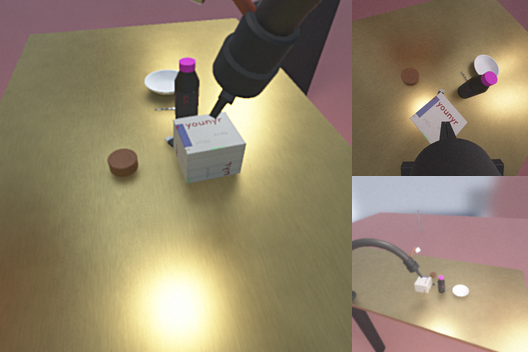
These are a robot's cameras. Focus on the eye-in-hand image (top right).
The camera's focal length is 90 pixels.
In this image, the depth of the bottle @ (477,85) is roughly 20 cm.
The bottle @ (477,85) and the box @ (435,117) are 12 cm apart.
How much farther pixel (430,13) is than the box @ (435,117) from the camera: 18 cm.
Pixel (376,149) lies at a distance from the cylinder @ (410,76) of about 19 cm.
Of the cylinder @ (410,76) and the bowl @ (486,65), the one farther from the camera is the bowl.
